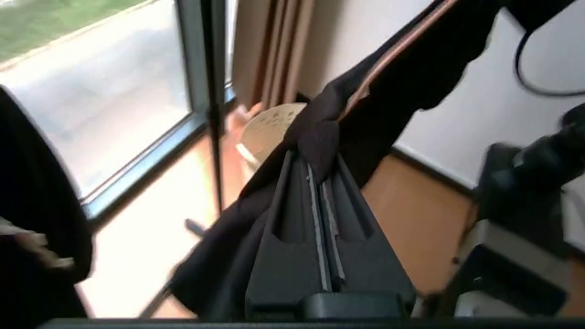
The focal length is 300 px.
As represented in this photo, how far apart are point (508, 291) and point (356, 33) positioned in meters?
1.078

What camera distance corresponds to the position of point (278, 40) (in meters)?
1.175

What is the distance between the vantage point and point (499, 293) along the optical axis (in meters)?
0.449

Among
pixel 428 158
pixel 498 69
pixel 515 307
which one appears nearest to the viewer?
pixel 515 307

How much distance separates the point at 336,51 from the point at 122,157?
103.2cm

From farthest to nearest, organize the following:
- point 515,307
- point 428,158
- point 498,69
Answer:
point 428,158, point 498,69, point 515,307

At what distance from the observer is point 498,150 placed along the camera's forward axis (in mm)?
591

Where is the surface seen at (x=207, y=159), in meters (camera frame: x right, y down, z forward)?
(-0.407, -0.025, 1.451)

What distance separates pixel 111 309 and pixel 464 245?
1130 millimetres

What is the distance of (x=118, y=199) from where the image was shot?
1.201 meters

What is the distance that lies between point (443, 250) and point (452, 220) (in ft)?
0.634

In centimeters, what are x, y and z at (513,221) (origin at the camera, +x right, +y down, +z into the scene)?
(38.2, 9.8, 49.9)

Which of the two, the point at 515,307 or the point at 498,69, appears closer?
the point at 515,307

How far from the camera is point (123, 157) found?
4.010ft

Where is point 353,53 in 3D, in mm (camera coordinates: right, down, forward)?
(280, -491, 1302)

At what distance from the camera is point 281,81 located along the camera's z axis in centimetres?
134.6

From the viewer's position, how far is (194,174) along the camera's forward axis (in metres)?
1.394

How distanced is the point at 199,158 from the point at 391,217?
0.983m

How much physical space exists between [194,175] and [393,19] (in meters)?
1.080

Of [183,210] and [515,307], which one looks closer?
[515,307]

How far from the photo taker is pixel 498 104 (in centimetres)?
117.4

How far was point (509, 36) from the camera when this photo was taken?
100.0 cm

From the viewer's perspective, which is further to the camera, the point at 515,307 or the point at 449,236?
the point at 449,236
